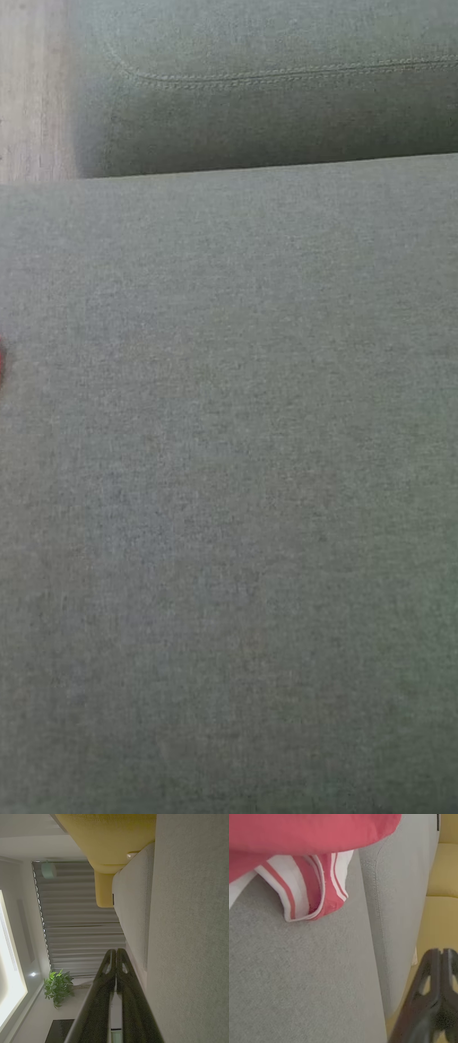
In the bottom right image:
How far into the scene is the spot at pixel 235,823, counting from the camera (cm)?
approx. 12.3 centimeters
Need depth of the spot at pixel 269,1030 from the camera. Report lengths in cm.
approx. 22.1 centimeters
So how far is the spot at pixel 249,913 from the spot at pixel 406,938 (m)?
approx. 0.750 meters
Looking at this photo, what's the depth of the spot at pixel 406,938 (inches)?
approx. 35.6 inches
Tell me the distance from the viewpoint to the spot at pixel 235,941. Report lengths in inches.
approx. 7.5 inches
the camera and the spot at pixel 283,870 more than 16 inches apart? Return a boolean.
false
